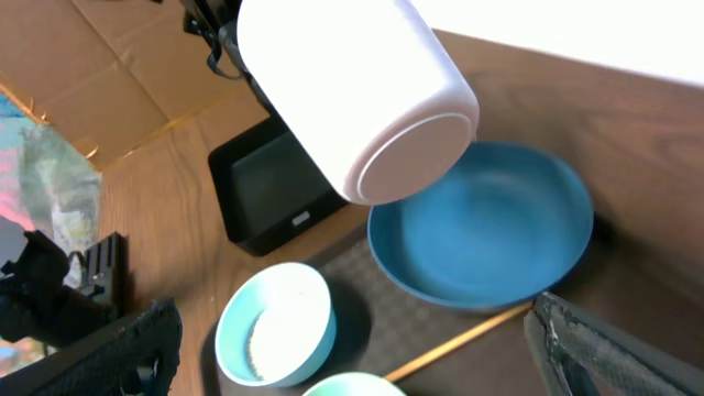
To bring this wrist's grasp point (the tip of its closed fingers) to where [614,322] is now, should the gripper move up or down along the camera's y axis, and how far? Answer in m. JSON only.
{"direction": "down", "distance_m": 0.065}

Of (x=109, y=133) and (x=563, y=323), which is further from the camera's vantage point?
(x=109, y=133)

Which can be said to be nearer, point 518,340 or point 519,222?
point 518,340

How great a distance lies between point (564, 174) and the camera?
0.331 m

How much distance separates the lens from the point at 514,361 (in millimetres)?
285

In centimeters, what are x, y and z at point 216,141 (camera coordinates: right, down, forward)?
(-28.2, -11.6, 75.7)

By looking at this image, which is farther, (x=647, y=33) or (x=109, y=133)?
(x=109, y=133)

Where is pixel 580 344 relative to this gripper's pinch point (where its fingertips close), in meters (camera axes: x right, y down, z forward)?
(0.050, -0.003, -0.019)

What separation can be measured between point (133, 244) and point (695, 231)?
72.6cm

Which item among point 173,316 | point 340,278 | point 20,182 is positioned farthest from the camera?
point 20,182

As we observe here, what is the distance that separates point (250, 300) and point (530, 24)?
57.2cm

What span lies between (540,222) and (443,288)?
0.115 meters

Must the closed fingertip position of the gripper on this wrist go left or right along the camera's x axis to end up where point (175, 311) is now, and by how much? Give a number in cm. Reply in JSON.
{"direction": "left", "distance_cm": 4.7}

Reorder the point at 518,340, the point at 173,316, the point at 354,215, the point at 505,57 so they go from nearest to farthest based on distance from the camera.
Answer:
the point at 173,316, the point at 518,340, the point at 354,215, the point at 505,57

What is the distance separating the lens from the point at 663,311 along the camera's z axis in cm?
27.1

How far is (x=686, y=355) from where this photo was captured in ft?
0.818

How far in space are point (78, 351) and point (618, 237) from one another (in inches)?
15.35

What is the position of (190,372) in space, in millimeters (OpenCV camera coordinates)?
(-172, 192, 385)

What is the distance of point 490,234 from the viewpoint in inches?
14.40

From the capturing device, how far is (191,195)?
64.1cm

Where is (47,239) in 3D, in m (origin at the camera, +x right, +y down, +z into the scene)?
(-0.348, 0.050, 0.409)

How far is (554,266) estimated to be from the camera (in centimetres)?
30.1

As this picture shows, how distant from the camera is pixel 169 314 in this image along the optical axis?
0.092m

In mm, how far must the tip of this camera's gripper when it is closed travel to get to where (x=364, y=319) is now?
276

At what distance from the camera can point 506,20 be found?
1.930ft

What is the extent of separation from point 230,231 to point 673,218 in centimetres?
48.7

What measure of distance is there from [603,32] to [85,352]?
0.606 meters
